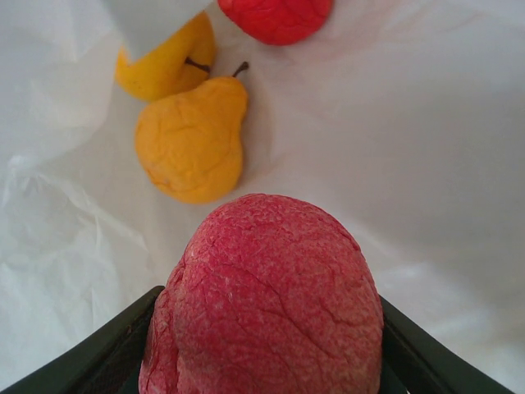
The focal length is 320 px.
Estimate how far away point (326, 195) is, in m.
0.180
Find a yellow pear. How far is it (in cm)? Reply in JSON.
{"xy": [193, 139], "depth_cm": 19.2}
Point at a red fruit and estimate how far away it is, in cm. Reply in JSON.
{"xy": [275, 16], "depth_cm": 17.4}
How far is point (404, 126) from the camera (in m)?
0.160
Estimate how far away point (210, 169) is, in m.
0.198
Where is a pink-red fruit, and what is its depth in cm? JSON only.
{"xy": [271, 272], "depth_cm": 7.2}
